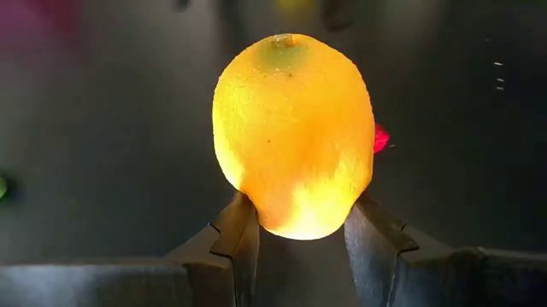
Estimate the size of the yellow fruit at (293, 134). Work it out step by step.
True span ~ 7.0 cm
Edge pixels: (293, 34), (293, 238)
Apparent span = 238 - 34 = 204 px
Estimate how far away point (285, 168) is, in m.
0.084
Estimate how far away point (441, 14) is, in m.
0.321
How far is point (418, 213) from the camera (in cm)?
23.7
